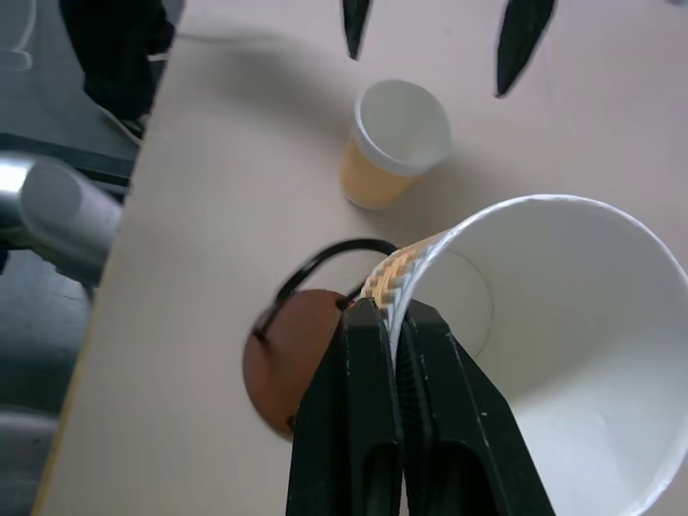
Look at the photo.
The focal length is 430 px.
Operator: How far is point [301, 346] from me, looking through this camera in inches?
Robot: 11.7 inches
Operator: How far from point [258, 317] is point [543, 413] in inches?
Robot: 8.6 inches
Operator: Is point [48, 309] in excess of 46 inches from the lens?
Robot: nope
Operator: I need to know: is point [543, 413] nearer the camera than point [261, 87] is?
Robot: yep
